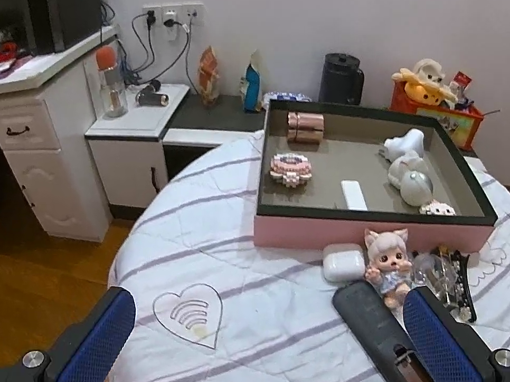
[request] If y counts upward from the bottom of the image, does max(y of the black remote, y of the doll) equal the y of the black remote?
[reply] no
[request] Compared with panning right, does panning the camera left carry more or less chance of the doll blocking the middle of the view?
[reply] less
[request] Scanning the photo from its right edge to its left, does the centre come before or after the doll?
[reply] after
